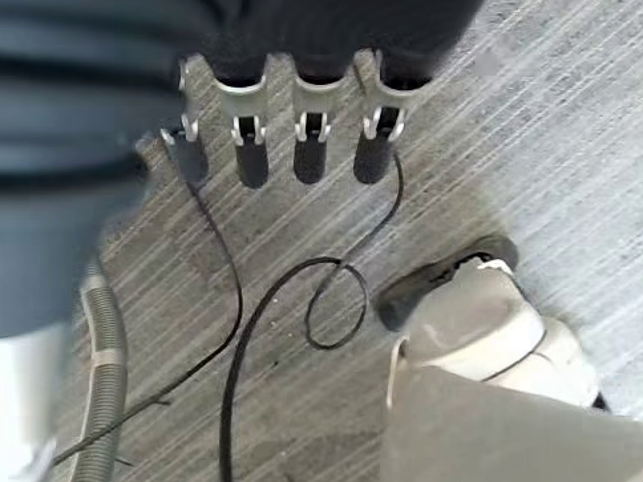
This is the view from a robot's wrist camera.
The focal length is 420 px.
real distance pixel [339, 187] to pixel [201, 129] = 21 centimetres
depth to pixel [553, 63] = 53 centimetres
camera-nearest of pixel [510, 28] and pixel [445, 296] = pixel [445, 296]
